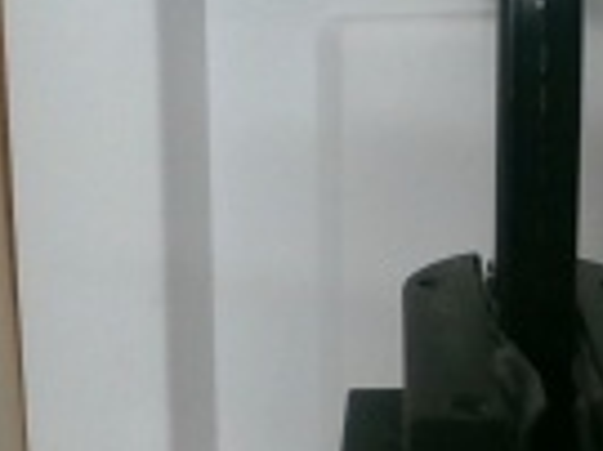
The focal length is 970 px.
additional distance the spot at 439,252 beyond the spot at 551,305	9.0cm.
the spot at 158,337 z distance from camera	21.6cm.
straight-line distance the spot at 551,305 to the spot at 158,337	13.9cm.
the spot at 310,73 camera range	19.1cm.
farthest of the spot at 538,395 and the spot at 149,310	The spot at 149,310.
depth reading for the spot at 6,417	23.1cm.
